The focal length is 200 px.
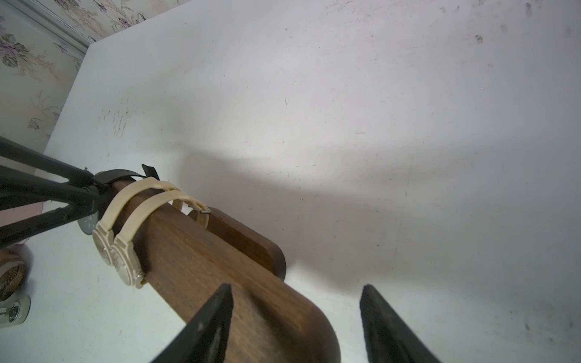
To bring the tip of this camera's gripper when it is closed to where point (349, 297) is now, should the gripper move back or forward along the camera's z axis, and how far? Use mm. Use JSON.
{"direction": "forward", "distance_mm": 71}

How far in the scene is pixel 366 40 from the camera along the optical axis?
8.89 inches

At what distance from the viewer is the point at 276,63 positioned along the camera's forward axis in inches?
10.52

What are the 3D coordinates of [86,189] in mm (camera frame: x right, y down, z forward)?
(-165, 7, 162)

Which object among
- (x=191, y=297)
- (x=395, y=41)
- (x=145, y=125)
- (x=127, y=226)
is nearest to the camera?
(x=191, y=297)

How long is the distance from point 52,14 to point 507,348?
0.945 metres

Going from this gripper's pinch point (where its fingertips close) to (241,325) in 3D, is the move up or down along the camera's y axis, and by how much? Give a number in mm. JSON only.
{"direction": "down", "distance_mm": 19}

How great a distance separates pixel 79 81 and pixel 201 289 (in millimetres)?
690

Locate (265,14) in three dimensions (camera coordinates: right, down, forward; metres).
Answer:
(-0.040, -0.232, 0.305)

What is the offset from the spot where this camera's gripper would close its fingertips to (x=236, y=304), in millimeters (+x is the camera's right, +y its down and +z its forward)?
(-30, 11, 13)

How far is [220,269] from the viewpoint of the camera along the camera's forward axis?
116 millimetres

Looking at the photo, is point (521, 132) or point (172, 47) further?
point (172, 47)

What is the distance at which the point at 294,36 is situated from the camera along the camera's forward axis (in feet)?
0.882

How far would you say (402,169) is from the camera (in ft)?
0.578

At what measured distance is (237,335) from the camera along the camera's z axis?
10.5 cm

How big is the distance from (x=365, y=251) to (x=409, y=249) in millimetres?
32

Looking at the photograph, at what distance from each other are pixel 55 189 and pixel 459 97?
1.046 feet

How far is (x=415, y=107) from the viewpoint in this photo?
0.611ft

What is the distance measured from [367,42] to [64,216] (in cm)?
31.6

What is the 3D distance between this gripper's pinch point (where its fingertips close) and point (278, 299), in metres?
0.010

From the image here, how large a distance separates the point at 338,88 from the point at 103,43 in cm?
65.1

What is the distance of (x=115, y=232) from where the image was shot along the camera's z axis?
0.529 feet

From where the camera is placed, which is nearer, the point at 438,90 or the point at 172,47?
the point at 438,90

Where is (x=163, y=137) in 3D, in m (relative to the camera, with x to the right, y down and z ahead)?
(-0.200, -0.062, 0.316)

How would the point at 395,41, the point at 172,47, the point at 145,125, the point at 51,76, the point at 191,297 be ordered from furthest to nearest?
1. the point at 51,76
2. the point at 172,47
3. the point at 145,125
4. the point at 395,41
5. the point at 191,297

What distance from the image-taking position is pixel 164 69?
0.372 m

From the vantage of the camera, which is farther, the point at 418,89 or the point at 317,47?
the point at 317,47
